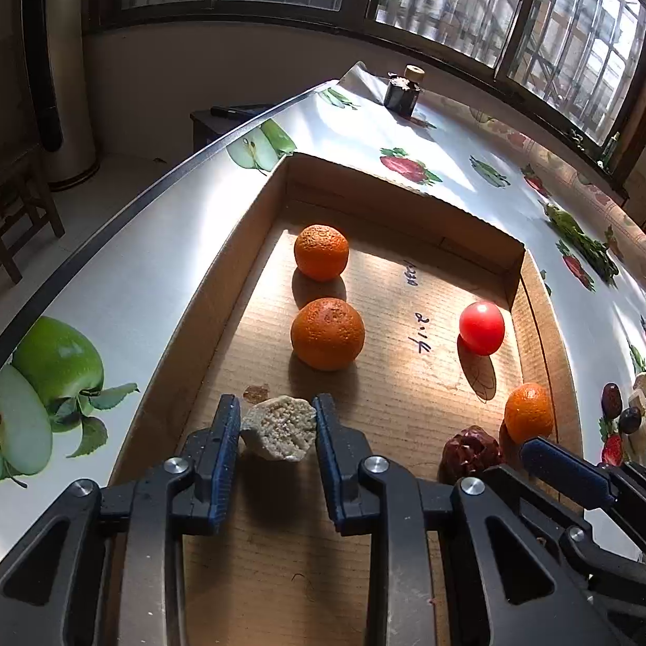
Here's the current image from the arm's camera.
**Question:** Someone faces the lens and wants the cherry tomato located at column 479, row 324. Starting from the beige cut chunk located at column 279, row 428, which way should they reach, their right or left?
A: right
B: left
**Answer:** B

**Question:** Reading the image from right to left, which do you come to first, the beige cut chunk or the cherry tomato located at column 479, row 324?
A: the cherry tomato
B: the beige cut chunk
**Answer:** A

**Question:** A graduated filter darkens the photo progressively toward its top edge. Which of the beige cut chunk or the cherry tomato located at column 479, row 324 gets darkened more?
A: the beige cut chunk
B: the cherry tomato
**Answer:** B

